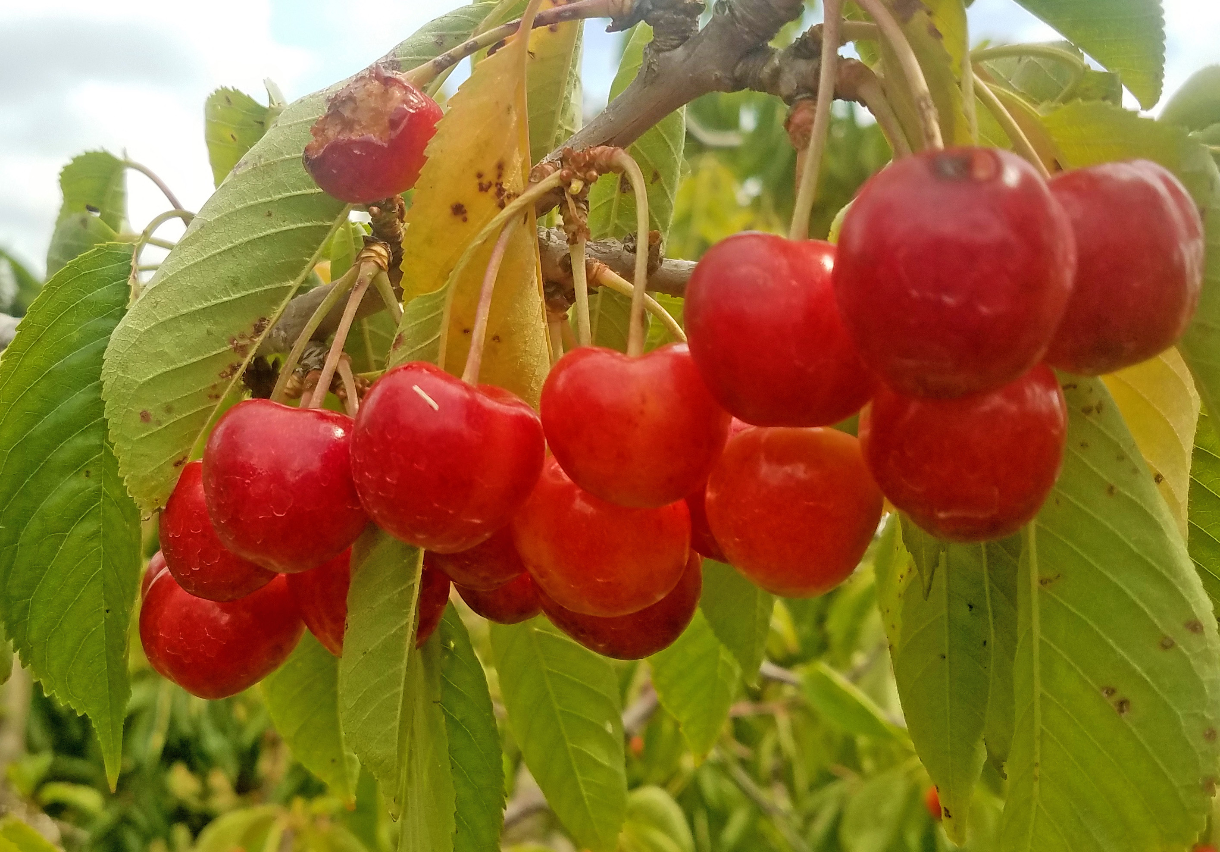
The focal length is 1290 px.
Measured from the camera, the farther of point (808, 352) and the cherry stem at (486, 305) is the cherry stem at (486, 305).
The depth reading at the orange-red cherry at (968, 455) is 13.8 centimeters.
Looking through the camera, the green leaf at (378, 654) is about 17.7 centimeters away.
